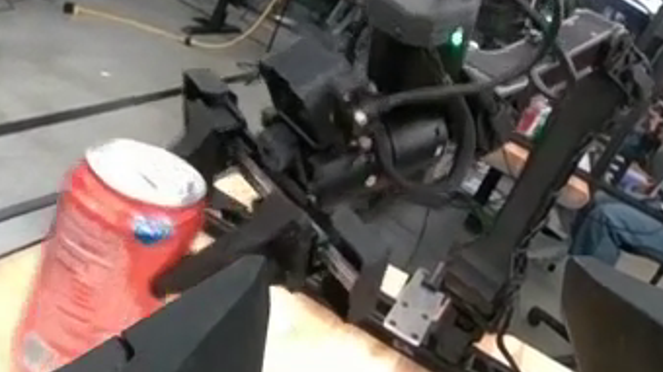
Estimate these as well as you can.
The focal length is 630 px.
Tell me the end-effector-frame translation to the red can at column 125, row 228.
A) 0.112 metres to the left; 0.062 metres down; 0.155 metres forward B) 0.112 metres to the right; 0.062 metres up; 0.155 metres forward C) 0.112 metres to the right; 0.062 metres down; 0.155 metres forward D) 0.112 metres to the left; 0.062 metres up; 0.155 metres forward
A) 0.112 metres to the left; 0.062 metres down; 0.155 metres forward
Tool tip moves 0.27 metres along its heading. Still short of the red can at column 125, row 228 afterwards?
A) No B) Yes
A) No
